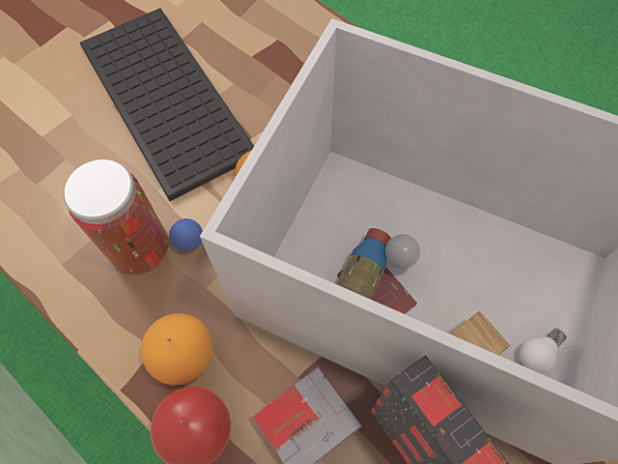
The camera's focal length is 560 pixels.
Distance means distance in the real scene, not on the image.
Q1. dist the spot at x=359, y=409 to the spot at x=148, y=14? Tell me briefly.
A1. approx 63.6 centimeters

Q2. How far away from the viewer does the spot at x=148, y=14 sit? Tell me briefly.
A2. Roughly 83.9 centimeters from the viewpoint.

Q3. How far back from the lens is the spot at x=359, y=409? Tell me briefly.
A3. Roughly 61.0 centimeters from the viewpoint.

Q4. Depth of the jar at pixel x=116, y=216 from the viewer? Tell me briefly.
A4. About 55.6 centimeters.

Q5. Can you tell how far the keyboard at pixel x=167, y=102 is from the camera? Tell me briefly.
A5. The depth is 76.5 centimeters.

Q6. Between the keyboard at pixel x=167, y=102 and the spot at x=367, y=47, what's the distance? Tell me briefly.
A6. Straight line: 32.6 centimeters.

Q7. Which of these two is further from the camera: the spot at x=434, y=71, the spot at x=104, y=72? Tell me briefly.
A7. The spot at x=104, y=72 is the more distant one.

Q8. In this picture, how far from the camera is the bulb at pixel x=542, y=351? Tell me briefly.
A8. About 59.4 centimeters.

